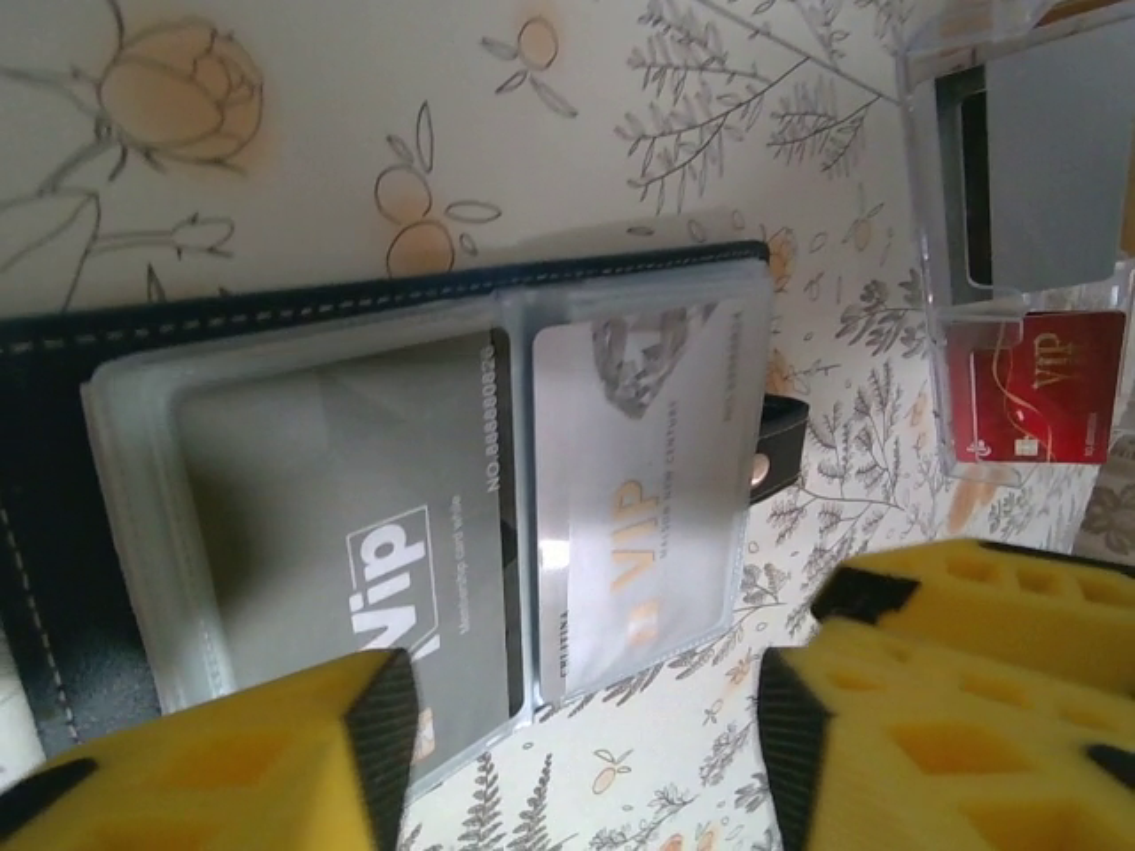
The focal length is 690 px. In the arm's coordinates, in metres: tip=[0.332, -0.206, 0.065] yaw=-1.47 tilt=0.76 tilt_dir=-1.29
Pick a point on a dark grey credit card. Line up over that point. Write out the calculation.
Dark grey credit card: at (352, 479)
Where the gripper would land: (433, 573)
Gap right in the image ≈ -0.012 m
Gap up in the image ≈ 0.021 m
Image right, in the arm's axes = (cos(yaw), sin(yaw)) = (cos(-1.47), sin(-1.47)) = (0.101, -0.995)
Image up, in the arm's axes = (-sin(yaw), cos(yaw)) = (0.995, 0.101)
Move = gap right * image right + gap up * image up = -0.012 * (0.101, -0.995) + 0.021 * (0.995, 0.101) = (0.020, 0.014) m
Target = tip + move = (0.332, -0.206) + (0.020, 0.014) = (0.352, -0.192) m
Length of the move = sqrt(0.020^2 + 0.014^2) = 0.024 m
Lined up before the move (within 0.02 m)? 0.024 >= 0.02, so no
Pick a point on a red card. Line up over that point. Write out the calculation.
Red card: at (1034, 399)
Where the gripper would land: (433, 573)
Gap right in the image ≈ 0.260 m
Gap up in the image ≈ -0.019 m (as if seen from straight overhead; perspective puts the point's pixel above the landing spot)
Image right, in the arm's axes = (cos(yaw), sin(yaw)) = (cos(-1.47), sin(-1.47)) = (0.101, -0.995)
Image up, in the arm's axes = (-sin(yaw), cos(yaw)) = (0.995, 0.101)
Move = gap right * image right + gap up * image up = 0.260 * (0.101, -0.995) + (-0.019) * (0.995, 0.101) = (0.007, -0.261) m
Target = tip + move = (0.332, -0.206) + (0.007, -0.261) = (0.339, -0.467) m
Length of the move = sqrt(0.007^2 + (-0.261)^2) = 0.261 m
Lined up before the move (within 0.02 m)? 0.261 >= 0.02, so no
